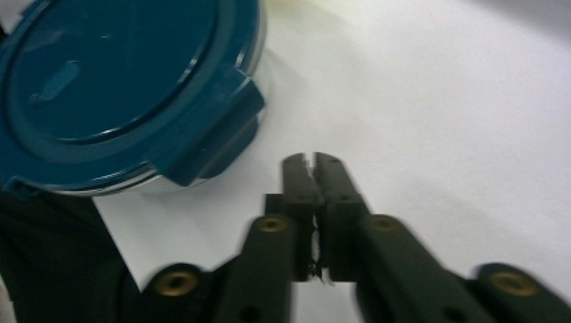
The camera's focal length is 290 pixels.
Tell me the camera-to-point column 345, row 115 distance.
Around 6.8 inches.
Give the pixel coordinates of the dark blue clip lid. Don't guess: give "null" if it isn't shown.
column 120, row 81
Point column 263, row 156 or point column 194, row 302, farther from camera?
Point column 263, row 156.
